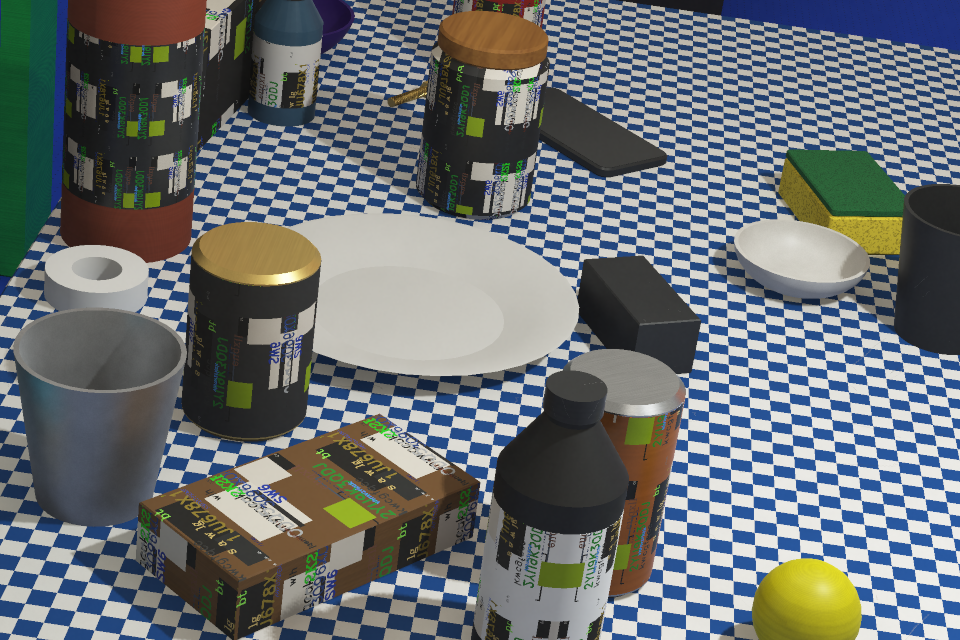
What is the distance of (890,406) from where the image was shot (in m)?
1.410

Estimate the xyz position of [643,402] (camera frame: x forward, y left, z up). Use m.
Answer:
(1.131, -0.084, -0.042)

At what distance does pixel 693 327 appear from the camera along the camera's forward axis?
1398 mm

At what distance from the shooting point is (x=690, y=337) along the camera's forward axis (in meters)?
1.401

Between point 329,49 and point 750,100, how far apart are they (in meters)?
0.355

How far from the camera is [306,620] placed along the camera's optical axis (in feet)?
3.727

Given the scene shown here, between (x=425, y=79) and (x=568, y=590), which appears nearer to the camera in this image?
(x=568, y=590)

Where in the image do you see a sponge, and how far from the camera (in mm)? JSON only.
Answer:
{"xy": [845, 196], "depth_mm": 1600}

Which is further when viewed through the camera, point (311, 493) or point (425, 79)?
point (425, 79)

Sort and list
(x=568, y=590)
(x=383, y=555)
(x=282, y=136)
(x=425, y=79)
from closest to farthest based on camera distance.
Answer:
(x=568, y=590), (x=383, y=555), (x=282, y=136), (x=425, y=79)

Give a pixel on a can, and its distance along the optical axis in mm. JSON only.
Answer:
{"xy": [250, 330], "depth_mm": 1240}

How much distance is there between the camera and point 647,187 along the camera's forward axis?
5.455 ft

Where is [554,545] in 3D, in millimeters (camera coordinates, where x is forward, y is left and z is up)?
(1067, -36, -109)

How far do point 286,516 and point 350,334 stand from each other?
0.267m

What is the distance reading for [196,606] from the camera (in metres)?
1.130

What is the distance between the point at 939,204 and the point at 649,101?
1.218ft

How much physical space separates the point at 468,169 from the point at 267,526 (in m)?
0.477

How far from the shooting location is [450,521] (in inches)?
47.20

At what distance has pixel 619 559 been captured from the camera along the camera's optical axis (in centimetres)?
116.9
